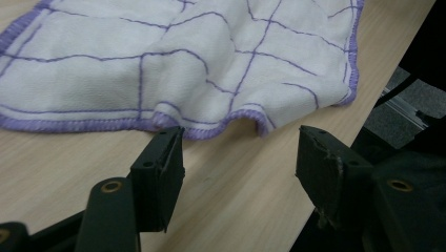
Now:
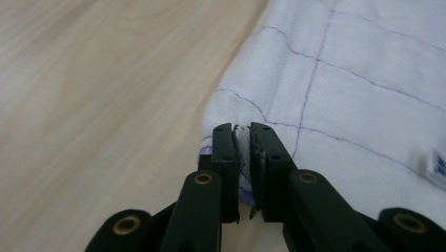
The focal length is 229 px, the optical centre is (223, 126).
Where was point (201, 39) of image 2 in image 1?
out of view
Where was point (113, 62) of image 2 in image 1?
out of view
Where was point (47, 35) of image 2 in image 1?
out of view
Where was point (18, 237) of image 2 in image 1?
out of view
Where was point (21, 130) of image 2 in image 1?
out of view
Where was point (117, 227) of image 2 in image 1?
on the gripper
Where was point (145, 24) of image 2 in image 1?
out of view
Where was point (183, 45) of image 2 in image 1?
out of view
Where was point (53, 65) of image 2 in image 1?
out of view
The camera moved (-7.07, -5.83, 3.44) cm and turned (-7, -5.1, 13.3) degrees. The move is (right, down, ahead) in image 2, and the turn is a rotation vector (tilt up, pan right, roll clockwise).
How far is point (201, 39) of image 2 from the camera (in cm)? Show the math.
Match in image 1: out of view, so can't triangulate
Depth by eye ≈ 14.6 cm
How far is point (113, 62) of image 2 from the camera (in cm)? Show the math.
Match in image 1: out of view, so can't triangulate
Depth by eye ≈ 13.7 cm
